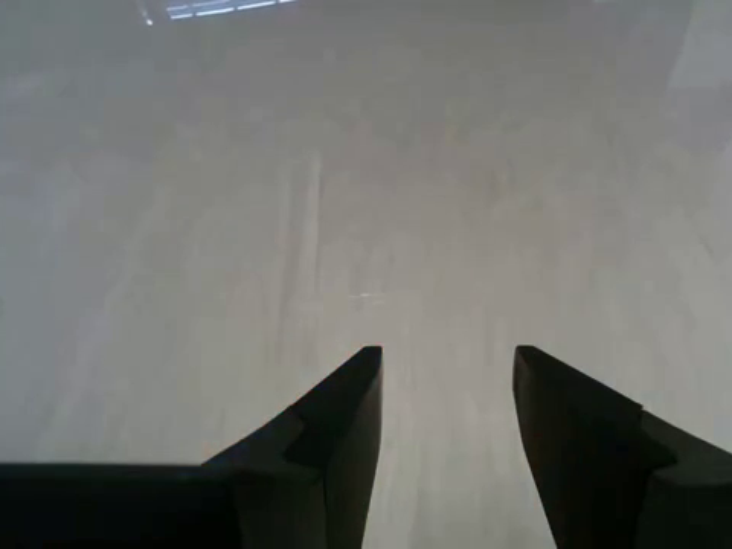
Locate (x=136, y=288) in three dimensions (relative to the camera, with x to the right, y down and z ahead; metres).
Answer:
(-0.100, 0.006, 0.224)

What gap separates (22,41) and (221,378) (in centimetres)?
36.0

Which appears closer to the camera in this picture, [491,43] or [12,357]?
[12,357]

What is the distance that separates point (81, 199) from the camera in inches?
10.55

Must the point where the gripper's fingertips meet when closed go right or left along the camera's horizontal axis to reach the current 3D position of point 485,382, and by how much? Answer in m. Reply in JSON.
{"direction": "right", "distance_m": 0.024}

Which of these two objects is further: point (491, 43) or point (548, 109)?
point (491, 43)

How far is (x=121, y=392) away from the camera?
0.194 metres

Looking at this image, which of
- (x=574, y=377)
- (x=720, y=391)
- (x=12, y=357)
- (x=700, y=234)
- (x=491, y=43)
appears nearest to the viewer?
(x=574, y=377)

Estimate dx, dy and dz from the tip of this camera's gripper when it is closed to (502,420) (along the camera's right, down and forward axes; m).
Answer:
(0.028, 0.029, 0.053)

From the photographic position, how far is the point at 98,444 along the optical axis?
0.183 metres

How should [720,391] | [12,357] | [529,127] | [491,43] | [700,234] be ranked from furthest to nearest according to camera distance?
1. [491,43]
2. [529,127]
3. [12,357]
4. [700,234]
5. [720,391]

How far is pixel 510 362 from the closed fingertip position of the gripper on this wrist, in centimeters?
7.4

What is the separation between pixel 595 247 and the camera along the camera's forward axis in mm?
195

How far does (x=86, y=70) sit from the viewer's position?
35.1 cm

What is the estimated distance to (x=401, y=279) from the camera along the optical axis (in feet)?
0.663

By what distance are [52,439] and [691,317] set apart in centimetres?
23.8

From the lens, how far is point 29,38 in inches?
15.51

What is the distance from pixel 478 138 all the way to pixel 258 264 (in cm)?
12.4

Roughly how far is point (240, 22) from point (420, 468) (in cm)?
33.1

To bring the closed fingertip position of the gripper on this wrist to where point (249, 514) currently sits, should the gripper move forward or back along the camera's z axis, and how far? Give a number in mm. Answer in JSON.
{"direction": "back", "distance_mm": 72}

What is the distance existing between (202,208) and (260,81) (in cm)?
10.5

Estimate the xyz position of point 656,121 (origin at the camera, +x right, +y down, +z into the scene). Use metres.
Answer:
(0.143, -0.075, 0.231)

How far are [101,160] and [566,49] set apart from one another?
27.1 cm

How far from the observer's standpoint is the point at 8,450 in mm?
188

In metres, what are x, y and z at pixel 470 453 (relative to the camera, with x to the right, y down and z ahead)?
(0.034, 0.058, 0.157)

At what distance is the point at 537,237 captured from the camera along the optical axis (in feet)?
0.667

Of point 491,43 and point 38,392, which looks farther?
point 491,43
